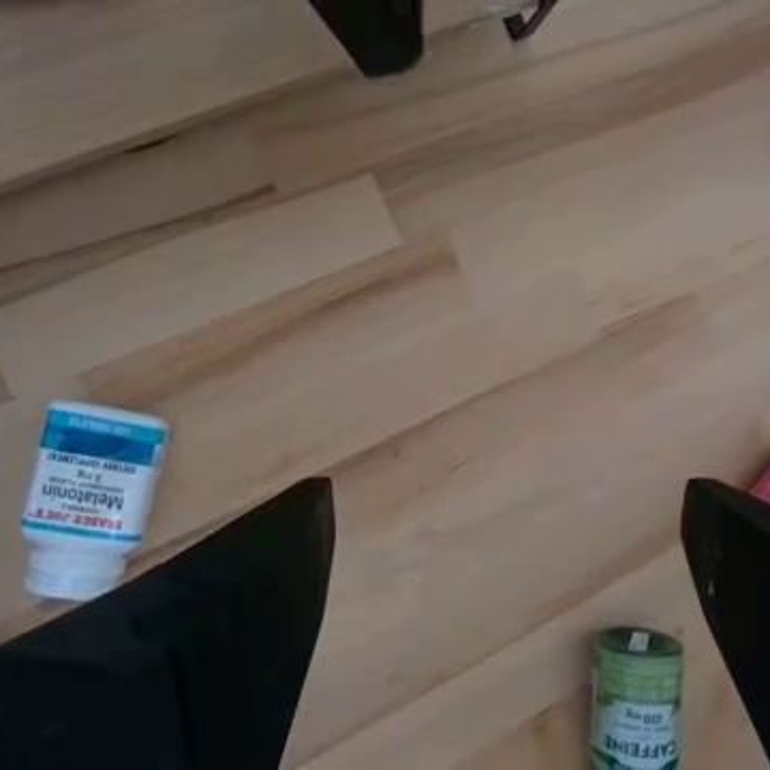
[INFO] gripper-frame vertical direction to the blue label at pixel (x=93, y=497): Down
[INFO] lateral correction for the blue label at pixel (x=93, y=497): Left
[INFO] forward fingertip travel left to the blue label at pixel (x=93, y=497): 17cm
